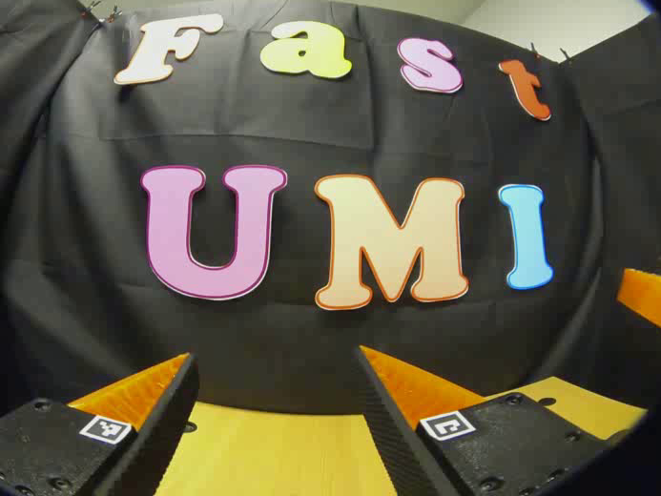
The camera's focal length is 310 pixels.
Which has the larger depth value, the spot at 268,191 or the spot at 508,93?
The spot at 508,93
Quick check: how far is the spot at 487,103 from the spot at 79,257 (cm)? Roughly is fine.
About 132 centimetres
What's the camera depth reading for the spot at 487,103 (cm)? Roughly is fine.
About 79 centimetres
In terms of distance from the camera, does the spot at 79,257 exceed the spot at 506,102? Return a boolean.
False
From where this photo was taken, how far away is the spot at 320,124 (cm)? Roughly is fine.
About 72 centimetres
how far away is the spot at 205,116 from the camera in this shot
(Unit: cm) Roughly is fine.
About 70 centimetres
